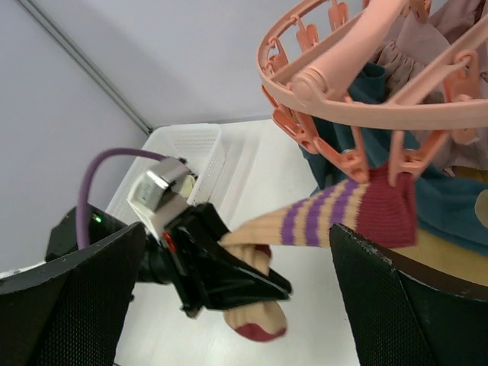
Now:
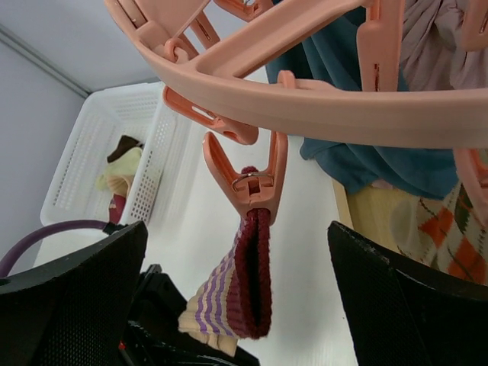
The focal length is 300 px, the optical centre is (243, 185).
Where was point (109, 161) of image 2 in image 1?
hidden
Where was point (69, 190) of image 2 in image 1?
[125, 205]
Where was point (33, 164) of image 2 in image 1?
[96, 181]
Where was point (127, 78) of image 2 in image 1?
[186, 119]
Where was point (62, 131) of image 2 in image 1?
[123, 157]
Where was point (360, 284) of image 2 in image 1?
on the gripper
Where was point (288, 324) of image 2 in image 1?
[313, 340]
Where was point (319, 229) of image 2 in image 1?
hidden
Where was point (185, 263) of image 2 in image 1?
hidden
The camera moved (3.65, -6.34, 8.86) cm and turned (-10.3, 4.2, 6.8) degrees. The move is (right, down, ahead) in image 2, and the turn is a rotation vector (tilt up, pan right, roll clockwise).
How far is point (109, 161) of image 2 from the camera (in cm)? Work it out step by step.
In image 1: hidden, so can't triangulate
Depth ≈ 76.0 cm
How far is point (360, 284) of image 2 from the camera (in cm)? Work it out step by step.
In image 1: it moves with the camera, so can't triangulate
Depth ≈ 11.0 cm
